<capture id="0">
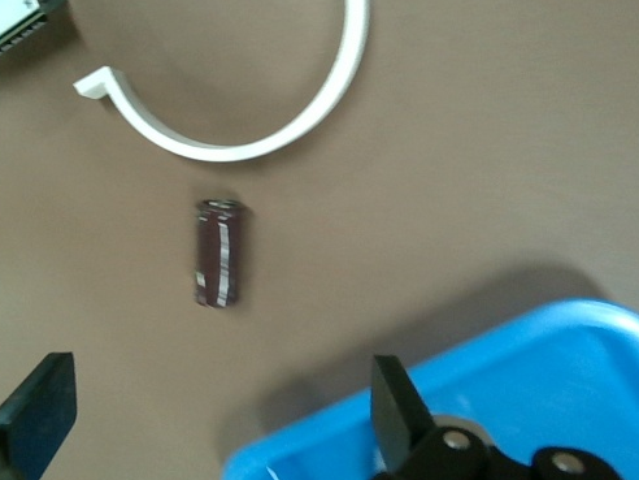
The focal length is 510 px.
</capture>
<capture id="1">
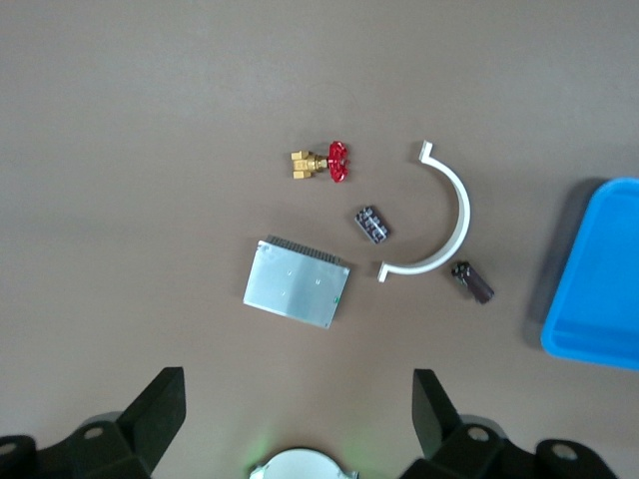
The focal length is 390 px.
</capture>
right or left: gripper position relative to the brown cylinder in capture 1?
left
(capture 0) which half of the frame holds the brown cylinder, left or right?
left
